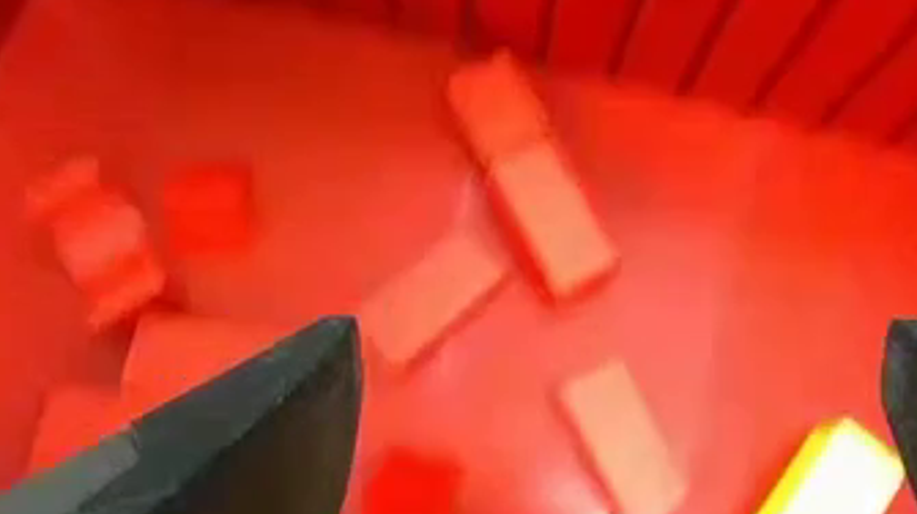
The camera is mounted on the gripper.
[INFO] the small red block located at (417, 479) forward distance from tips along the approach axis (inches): 7
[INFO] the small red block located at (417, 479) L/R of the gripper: left
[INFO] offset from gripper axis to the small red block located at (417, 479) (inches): left: 2, down: 6
